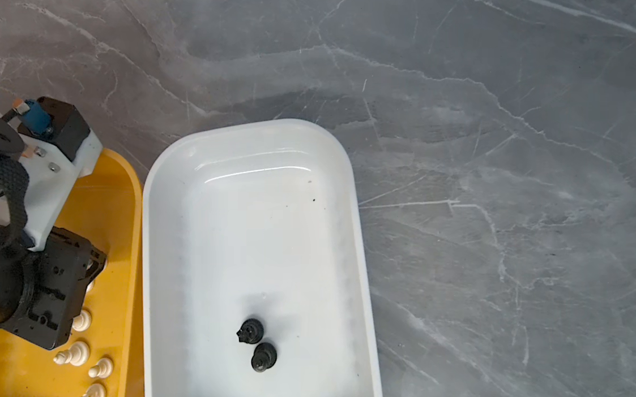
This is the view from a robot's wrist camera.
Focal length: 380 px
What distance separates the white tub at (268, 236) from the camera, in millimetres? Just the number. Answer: 339
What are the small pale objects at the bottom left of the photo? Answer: White chess pieces
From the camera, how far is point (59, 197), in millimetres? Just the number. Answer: 229
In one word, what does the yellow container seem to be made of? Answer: Plastic
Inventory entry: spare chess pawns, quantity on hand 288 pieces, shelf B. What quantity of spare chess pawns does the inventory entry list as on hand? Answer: The entry lists 288 pieces on hand.
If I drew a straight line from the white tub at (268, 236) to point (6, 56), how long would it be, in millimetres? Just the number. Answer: 364
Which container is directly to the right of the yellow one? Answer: A white tub is directly to the right of the yellow container.
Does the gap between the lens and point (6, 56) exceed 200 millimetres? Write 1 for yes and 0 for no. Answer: 1
